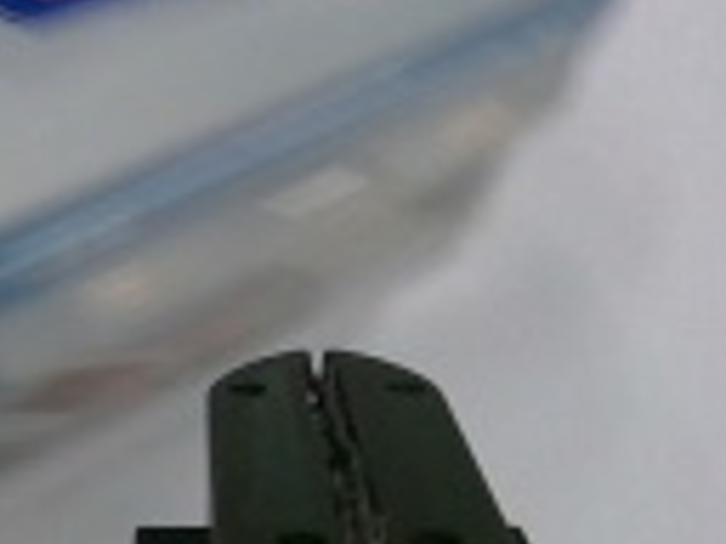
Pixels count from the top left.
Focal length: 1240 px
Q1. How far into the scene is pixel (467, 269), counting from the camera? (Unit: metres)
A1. around 0.204 m

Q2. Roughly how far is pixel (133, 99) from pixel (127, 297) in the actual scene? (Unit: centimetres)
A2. around 2.3 cm

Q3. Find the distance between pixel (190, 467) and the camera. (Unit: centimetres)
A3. around 16.8 cm

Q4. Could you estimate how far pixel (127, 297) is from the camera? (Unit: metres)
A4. around 0.134 m

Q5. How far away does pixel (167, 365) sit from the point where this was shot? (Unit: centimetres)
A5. around 16.2 cm

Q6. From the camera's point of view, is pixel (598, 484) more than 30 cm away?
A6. no

